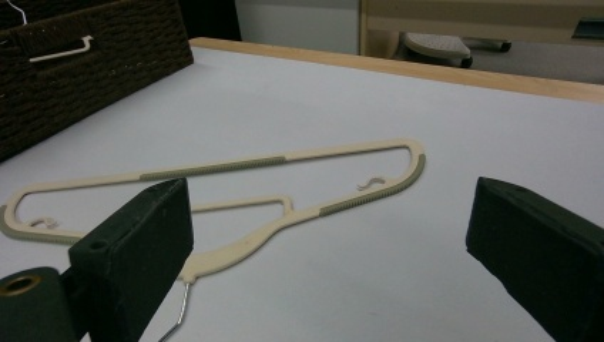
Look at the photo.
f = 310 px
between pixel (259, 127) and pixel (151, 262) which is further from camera Pixel (259, 127).
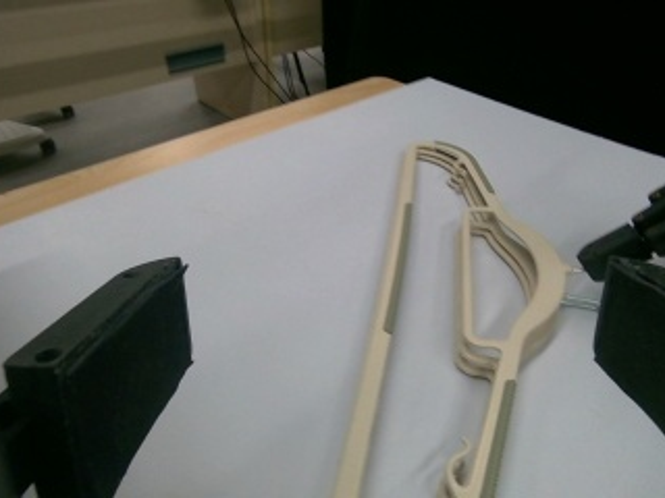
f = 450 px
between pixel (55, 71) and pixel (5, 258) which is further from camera Pixel (55, 71).
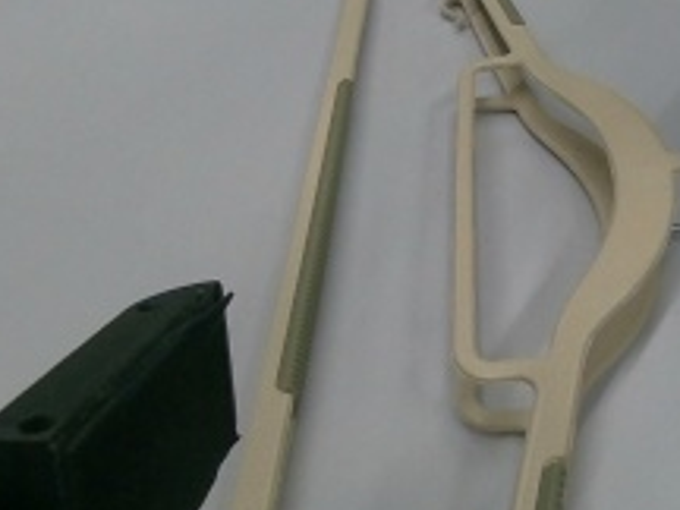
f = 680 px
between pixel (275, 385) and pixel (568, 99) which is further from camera Pixel (568, 99).
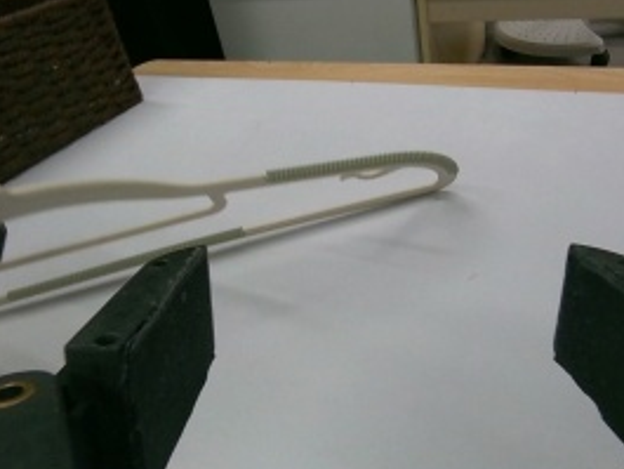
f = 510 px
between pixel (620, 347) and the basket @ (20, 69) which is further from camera The basket @ (20, 69).
